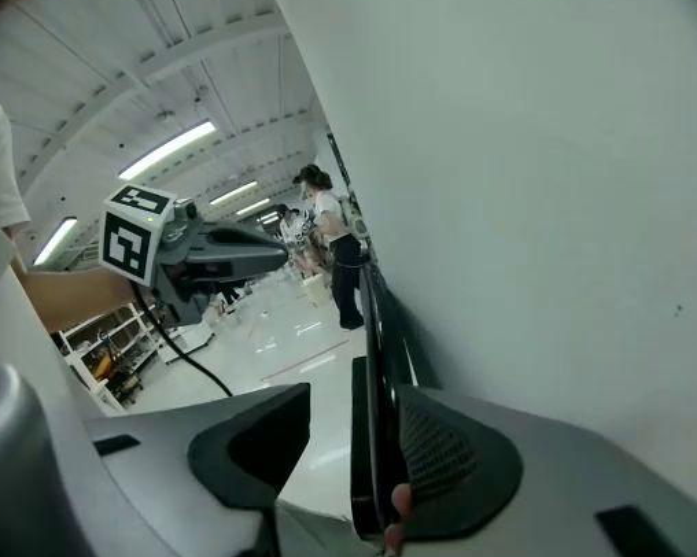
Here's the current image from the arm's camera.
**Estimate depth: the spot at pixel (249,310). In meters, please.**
It's roughly 4.11 m from the lens.

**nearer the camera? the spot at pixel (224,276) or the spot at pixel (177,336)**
The spot at pixel (224,276) is in front.

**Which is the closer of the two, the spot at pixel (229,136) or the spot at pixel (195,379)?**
Pretty sure it's the spot at pixel (195,379).

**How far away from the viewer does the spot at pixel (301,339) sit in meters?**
Roughly 2.21 m.

